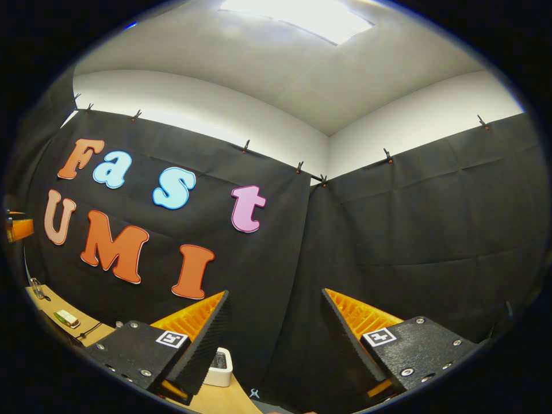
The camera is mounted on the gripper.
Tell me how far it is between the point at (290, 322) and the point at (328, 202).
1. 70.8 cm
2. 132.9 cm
1. 70.8 cm
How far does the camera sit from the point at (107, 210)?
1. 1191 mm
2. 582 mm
2. 582 mm
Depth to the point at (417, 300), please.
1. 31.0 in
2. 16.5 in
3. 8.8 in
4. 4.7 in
2. 16.5 in
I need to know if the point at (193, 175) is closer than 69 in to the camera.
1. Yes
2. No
1. Yes
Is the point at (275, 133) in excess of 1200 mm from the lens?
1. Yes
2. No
1. Yes
